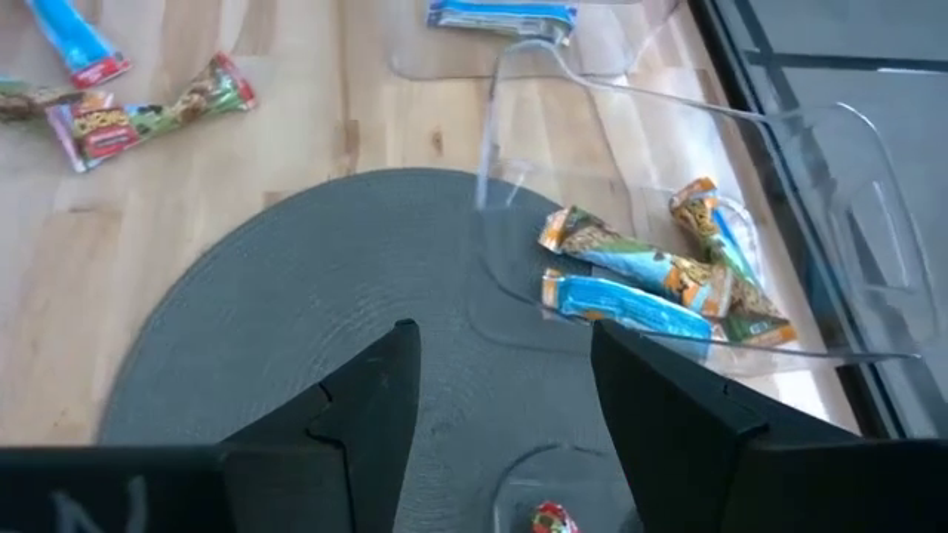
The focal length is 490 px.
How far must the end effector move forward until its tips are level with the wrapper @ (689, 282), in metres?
0.207
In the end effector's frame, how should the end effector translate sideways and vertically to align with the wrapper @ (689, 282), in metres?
0.137 right / 0.071 down
